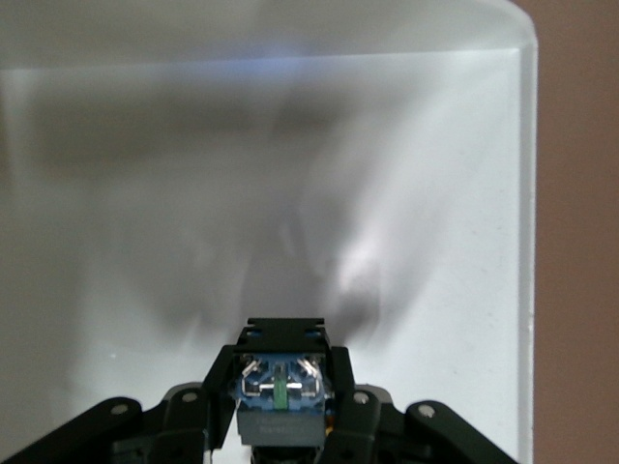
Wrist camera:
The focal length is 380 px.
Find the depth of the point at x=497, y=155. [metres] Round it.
The estimated depth of the point at x=497, y=155 from the camera is 0.18 m.
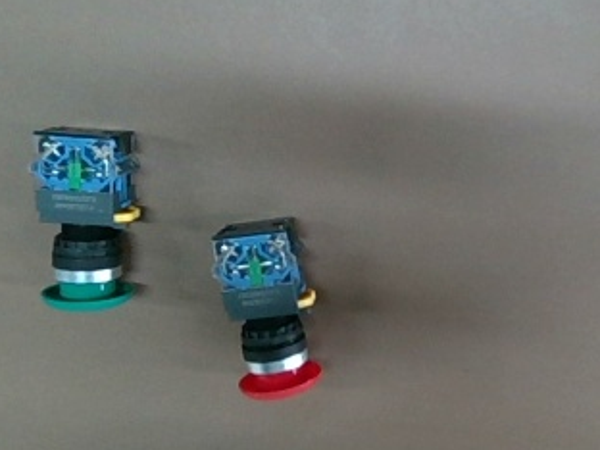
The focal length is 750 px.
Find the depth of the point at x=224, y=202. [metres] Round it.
The estimated depth of the point at x=224, y=202 from the camera is 0.35 m.
